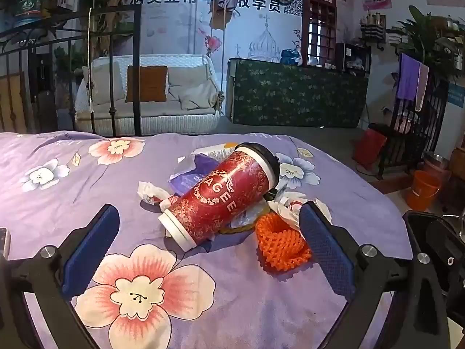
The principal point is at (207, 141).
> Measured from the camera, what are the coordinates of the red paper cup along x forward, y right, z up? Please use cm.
29.5, 4.2, -5.0
